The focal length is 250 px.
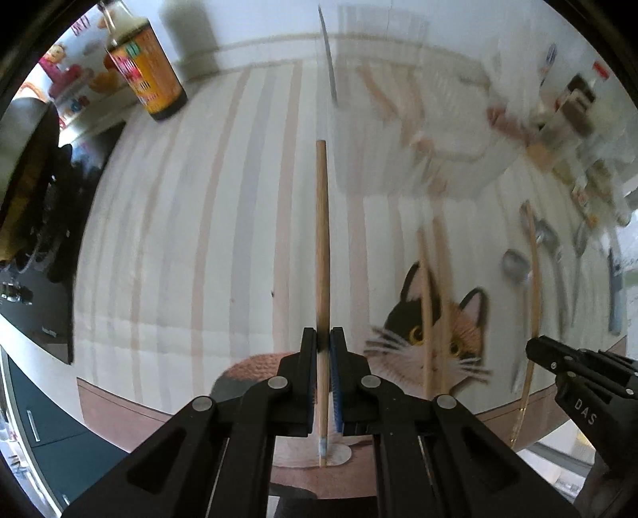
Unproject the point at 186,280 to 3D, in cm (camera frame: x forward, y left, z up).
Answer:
(20.7, 13.2, -1.0)

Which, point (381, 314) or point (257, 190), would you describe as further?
point (257, 190)

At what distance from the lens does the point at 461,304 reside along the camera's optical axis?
0.660ft

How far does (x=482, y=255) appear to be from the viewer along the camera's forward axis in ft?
0.697

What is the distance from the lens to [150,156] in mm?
246

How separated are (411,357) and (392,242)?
0.339 ft

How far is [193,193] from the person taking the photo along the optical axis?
0.228 meters

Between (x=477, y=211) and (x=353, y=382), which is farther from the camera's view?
(x=477, y=211)

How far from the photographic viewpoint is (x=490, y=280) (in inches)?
8.13

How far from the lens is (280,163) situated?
0.768ft

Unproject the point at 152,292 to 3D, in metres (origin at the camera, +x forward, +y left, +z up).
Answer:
(0.205, 0.178, -0.023)

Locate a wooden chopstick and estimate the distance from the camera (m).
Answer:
(321, 239), 0.130 m

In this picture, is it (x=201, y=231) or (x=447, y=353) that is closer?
(x=447, y=353)

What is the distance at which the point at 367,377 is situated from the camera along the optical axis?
0.253 ft

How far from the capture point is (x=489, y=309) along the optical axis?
0.200 m

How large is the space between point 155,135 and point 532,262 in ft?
1.772

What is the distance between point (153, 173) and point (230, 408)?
0.309m

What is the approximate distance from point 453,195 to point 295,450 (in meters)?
0.298
